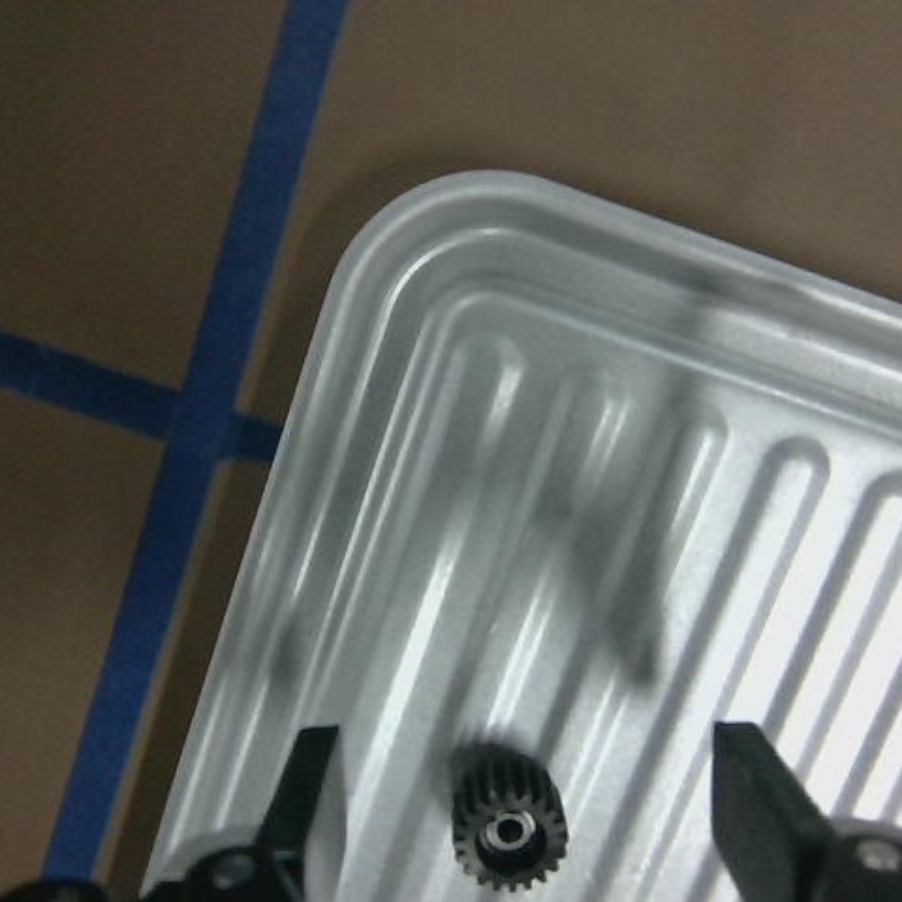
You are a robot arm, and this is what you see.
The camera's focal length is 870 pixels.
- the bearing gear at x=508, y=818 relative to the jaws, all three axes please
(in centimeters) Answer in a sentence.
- It needs 0.3 cm left, 1.1 cm down and 0.2 cm forward.
